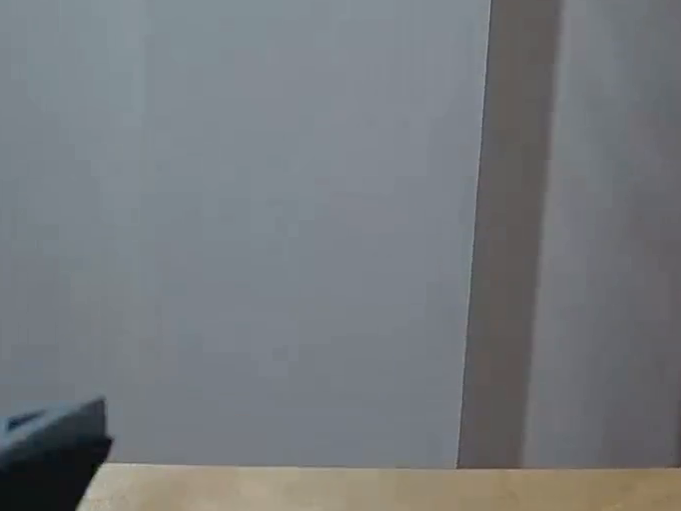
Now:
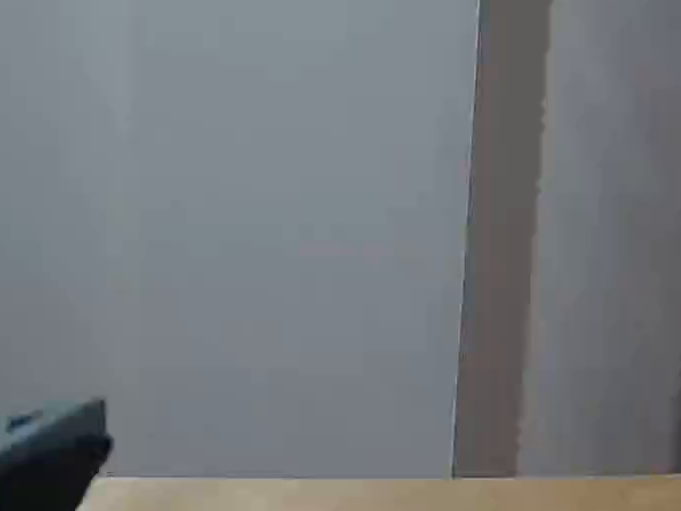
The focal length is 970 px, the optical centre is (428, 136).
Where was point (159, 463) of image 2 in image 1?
[164, 453]
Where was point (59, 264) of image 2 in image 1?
[67, 250]
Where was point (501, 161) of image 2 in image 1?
[510, 153]
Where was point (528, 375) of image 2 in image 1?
[534, 367]
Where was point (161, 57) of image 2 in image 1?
[171, 45]
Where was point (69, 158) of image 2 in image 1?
[79, 145]
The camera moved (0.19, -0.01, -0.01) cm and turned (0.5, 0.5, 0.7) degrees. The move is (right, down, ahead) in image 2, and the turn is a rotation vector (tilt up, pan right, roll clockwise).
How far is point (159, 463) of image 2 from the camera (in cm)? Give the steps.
Same point in image 1: (164, 453)
Lens distortion: small
Without the rotation = (164, 453) rotated by (-0.5, -0.5, -0.7) degrees = (158, 466)
Parallax in y = 466 − 463 = 3 px, too small to triangulate
Estimated depth ≈ 152.5 cm
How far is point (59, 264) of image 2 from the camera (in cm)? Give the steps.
Same point in image 1: (67, 250)
Lens distortion: small
Without the rotation = (67, 250) rotated by (-0.5, -0.5, -0.7) degrees = (58, 263)
Parallax in x = 58 − 59 = -1 px, too small to triangulate
Estimated depth ≈ 160.3 cm
